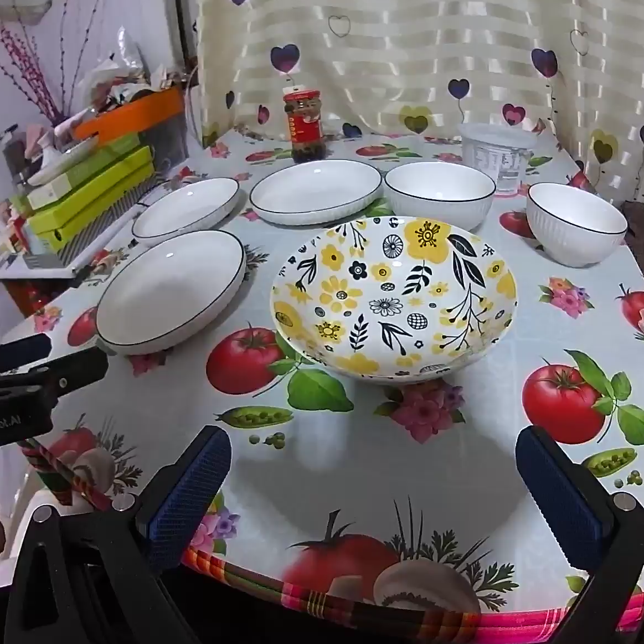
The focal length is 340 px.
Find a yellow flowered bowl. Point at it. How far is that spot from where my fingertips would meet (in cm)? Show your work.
Where the fingertips would meet: at (373, 423), depth ≈ 12.9 cm
Yellow flowered bowl: at (382, 297), depth ≈ 28.7 cm
Forward = object depth - fingertip depth = 28.7 - 12.9 = 15.8 cm
Right of the fingertips ≈ 0.9 cm
Down from the fingertips ≈ -6.4 cm
Straight-line distance = √(forward² + right² + down²) = √(15.8² + 0.9² + (-6.4)²) = 17.1 cm
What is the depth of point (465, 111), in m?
0.576
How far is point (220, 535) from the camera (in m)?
0.162
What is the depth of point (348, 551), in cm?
15.8
